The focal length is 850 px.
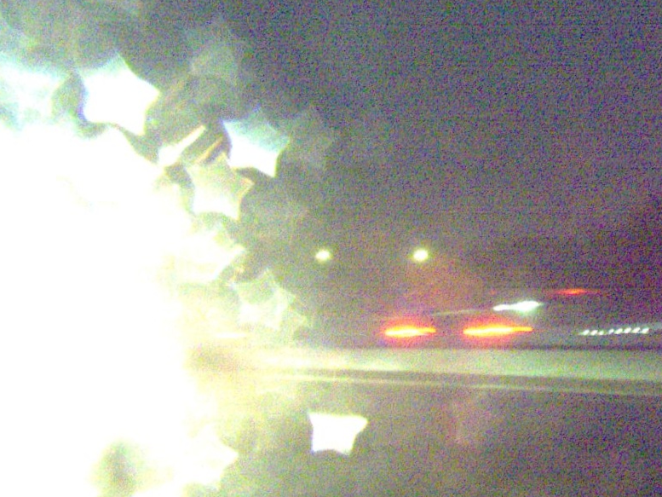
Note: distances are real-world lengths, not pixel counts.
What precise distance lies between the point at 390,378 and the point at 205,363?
1163 cm

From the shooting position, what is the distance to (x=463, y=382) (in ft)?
68.1

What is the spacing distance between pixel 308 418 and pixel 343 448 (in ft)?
14.9

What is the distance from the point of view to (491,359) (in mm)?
20171

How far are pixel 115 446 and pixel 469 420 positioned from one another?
529 cm

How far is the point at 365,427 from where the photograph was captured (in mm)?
13113

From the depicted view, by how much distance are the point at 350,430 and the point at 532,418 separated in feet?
9.61

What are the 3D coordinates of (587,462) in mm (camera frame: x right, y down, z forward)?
(2751, 2247, 8773)

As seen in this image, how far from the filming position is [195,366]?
3361 cm

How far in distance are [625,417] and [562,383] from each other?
16.6 ft

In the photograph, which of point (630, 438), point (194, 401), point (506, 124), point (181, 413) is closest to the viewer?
point (506, 124)

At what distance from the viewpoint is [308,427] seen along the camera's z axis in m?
13.9

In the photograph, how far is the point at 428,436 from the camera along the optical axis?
460 inches

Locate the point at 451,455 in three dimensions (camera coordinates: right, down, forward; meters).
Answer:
(1.38, 2.34, 9.68)

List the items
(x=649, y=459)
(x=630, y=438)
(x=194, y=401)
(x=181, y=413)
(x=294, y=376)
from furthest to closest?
(x=294, y=376) > (x=194, y=401) > (x=181, y=413) > (x=630, y=438) > (x=649, y=459)

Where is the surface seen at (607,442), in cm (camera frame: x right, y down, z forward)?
(346, 237, 1023)

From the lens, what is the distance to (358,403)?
17.7 m

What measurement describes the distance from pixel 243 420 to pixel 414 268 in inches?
1634

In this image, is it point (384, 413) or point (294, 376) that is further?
point (294, 376)

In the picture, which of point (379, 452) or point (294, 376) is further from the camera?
point (294, 376)

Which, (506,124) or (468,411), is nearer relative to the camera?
(506,124)

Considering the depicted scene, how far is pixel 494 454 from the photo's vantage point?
31.4ft

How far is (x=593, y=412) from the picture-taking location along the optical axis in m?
14.2
